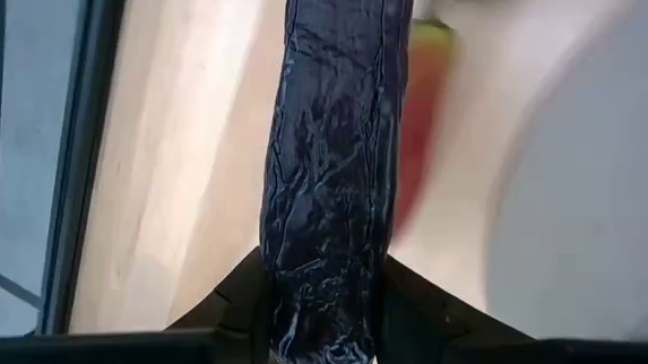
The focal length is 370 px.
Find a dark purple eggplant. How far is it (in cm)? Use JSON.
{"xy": [329, 185], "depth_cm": 8.5}
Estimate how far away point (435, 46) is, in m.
0.21
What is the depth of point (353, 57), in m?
0.08
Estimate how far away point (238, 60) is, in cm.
24.8
